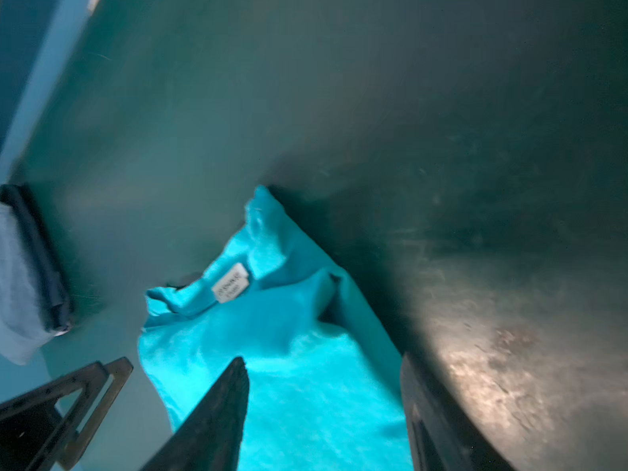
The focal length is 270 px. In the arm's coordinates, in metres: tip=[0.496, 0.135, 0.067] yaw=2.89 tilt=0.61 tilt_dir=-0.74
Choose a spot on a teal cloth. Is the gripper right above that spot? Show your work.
Teal cloth: at (326, 415)
Spot straight below the gripper: (345, 336)
Gap right in the image ≈ -0.012 m
Gap up in the image ≈ -0.049 m
Image right, in the arm's axes = (cos(yaw), sin(yaw)) = (cos(2.89), sin(2.89)) = (-0.969, 0.249)
Image up, in the arm's axes = (-sin(yaw), cos(yaw)) = (-0.249, -0.969)
Move = gap right * image right + gap up * image up = -0.012 * (-0.969, 0.249) + (-0.049) * (-0.249, -0.969) = (0.024, 0.044) m
Target = tip + move = (0.496, 0.135) + (0.024, 0.044) = (0.520, 0.179) m
Length of the move = sqrt(0.024^2 + 0.044^2) = 0.050 m
Lined up (within 0.02 m)? 0.050 >= 0.02, so no
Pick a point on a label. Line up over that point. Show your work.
Label: at (231, 286)
Spot straight below the gripper: (345, 336)
Gap right in the image ≈ -0.095 m
Gap up in the image ≈ -0.007 m, after correcting for the viewing angle (in raw pixels, the point is above the landing spot)
Image right, in the arm's axes = (cos(yaw), sin(yaw)) = (cos(2.89), sin(2.89)) = (-0.969, 0.249)
Image up, in the arm's axes = (-sin(yaw), cos(yaw)) = (-0.249, -0.969)
Move = gap right * image right + gap up * image up = -0.095 * (-0.969, 0.249) + (-0.007) * (-0.249, -0.969) = (0.094, -0.017) m
Target = tip + move = (0.496, 0.135) + (0.094, -0.017) = (0.590, 0.118) m
Length of the move = sqrt(0.094^2 + (-0.017)^2) = 0.096 m
Lined up before the move (within 0.02 m)? 0.096 >= 0.02, so no
